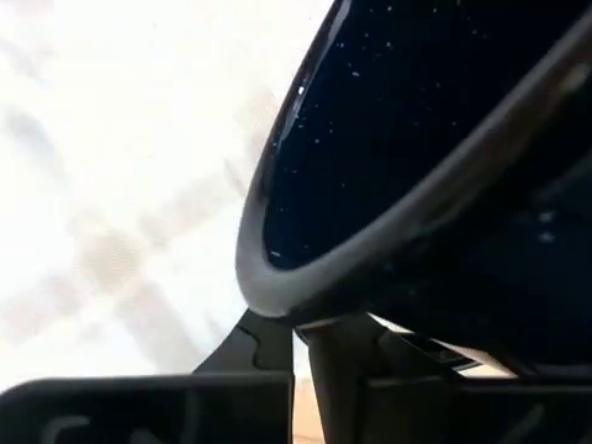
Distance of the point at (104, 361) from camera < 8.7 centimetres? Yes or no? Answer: no
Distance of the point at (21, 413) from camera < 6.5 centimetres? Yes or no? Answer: yes
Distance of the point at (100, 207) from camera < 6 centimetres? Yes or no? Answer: no
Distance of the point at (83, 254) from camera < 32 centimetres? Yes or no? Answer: yes
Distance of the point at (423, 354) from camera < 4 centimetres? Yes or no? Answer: no
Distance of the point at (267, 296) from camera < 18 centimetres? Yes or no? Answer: yes
